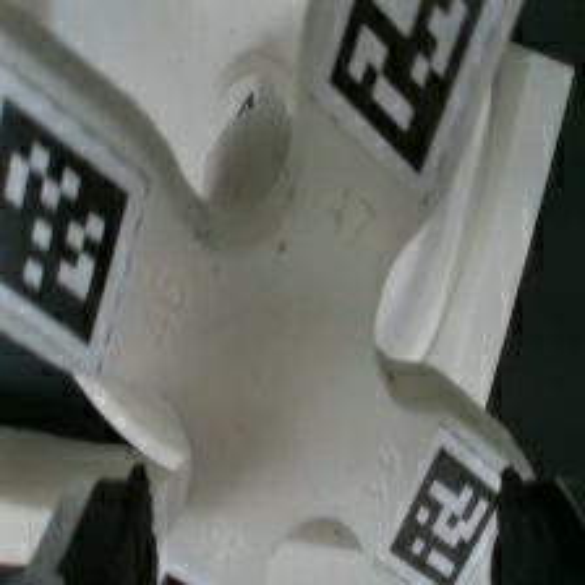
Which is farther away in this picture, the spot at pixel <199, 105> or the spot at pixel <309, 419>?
Probably the spot at pixel <199, 105>.
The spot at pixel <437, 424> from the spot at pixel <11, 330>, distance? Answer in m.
The distance is about 0.087 m.
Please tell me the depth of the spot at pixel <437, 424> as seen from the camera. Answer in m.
About 0.092 m from the camera.
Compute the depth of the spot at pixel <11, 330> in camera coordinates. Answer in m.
Somewhere near 0.078 m.
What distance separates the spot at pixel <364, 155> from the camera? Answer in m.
Looks like 0.077 m.
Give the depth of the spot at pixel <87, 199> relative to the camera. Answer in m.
Roughly 0.074 m.
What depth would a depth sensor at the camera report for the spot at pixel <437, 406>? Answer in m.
About 0.093 m.
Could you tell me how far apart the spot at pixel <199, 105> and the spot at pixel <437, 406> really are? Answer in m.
approx 0.127 m
